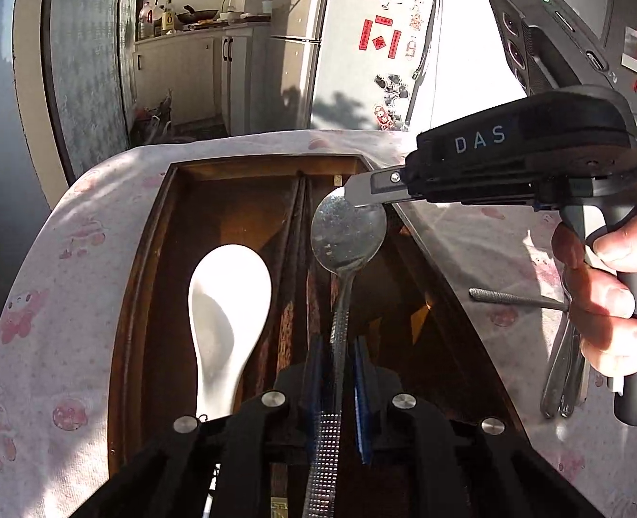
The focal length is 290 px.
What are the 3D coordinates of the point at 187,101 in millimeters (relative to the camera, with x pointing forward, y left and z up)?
(1598, 876, 1044)

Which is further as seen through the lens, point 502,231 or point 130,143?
point 130,143

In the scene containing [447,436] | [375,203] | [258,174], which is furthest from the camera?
[258,174]

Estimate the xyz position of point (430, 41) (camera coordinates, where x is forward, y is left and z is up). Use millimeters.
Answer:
(698, -344, 705)

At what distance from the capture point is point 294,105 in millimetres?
759

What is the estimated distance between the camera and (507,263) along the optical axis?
214 millimetres

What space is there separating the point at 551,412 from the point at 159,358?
0.739 ft

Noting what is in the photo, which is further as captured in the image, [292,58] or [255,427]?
[292,58]

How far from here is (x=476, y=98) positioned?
0.738 meters

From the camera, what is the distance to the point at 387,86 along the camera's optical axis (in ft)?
2.568

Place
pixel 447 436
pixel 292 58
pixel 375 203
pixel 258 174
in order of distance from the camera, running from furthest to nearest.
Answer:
pixel 292 58 > pixel 258 174 > pixel 375 203 > pixel 447 436

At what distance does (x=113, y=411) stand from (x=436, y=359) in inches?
6.08

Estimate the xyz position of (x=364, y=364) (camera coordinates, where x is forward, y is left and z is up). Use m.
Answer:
(0.096, -0.016, -0.036)

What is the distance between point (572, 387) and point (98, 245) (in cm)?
36.8

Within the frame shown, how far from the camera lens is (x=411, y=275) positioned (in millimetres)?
176

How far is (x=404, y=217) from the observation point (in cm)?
19.6

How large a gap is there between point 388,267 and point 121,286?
0.177m

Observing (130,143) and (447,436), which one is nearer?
(447,436)

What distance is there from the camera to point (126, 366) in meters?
0.101

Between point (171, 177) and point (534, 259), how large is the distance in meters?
0.331

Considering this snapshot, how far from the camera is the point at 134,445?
8.4 centimetres

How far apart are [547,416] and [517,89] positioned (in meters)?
0.933

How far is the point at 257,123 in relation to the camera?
1076 millimetres
